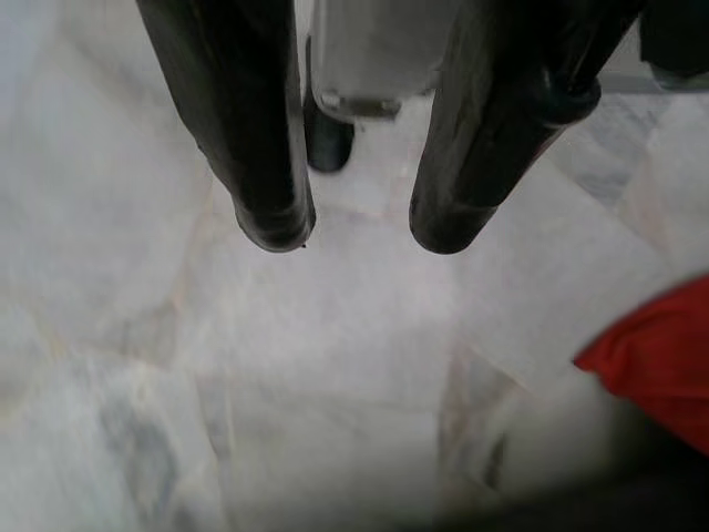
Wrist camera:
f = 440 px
1. How far does the camera sit from pixel [649, 123]? Use cm.
64.6 cm, roughly.
2. How far does the camera sit from pixel [556, 335]? Use cm.
67.4 cm, roughly.
3. How far does the camera sit from pixel [294, 149]? Use cm.
6.9 cm, roughly.
4. How far does the camera sit from pixel [48, 113]? Use cm.
56.8 cm, roughly.
5. How far does the camera sit from pixel [340, 171]? Use cm.
61.2 cm, roughly.
6. How far does the camera sit from pixel [7, 159]? Use cm.
57.2 cm, roughly.
7. Checking: how far is pixel [649, 123] from pixel [7, 159]? Use cm.
90.4 cm
